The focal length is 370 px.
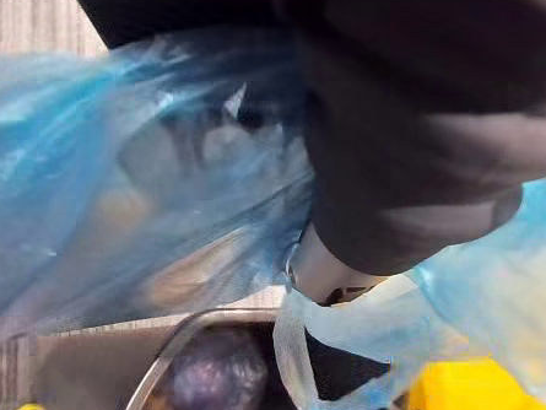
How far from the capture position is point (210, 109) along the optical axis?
0.247 feet

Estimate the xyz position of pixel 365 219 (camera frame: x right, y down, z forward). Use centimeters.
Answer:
(1.7, 0.3, 6.5)

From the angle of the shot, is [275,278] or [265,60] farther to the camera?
[275,278]

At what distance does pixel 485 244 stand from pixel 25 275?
13.1cm

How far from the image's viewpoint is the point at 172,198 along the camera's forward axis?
90 mm

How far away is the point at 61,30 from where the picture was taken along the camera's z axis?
2.001ft

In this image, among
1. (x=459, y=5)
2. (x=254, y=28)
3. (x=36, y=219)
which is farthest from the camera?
(x=36, y=219)

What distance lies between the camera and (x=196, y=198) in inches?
3.52

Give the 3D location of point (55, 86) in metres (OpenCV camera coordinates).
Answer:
(-0.043, -0.023, 0.082)

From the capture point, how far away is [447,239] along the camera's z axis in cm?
6.4

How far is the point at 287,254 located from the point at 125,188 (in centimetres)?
4.4

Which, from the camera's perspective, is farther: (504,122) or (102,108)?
(102,108)

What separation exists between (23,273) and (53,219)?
0.023 meters

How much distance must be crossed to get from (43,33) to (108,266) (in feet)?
2.031

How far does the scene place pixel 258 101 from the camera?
2.93 inches

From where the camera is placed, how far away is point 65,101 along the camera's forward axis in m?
0.081

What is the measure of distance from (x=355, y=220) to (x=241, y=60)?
0.036m

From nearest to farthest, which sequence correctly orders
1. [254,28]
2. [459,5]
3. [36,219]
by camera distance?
[459,5] < [254,28] < [36,219]

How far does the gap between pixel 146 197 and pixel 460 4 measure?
0.074 meters

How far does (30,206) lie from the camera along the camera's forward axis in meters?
0.096

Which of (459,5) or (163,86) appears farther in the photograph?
(163,86)

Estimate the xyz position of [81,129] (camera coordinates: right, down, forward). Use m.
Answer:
(-0.039, -0.015, 0.083)

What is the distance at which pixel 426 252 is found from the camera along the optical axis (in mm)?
68
